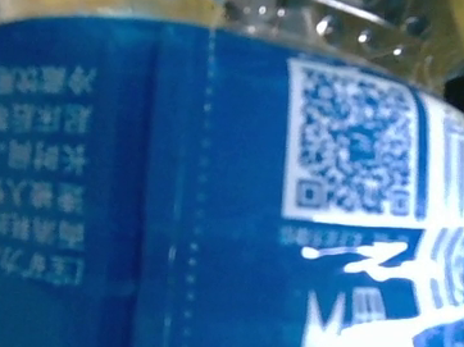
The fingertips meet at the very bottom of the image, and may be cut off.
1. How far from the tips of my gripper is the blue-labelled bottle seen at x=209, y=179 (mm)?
57 mm.
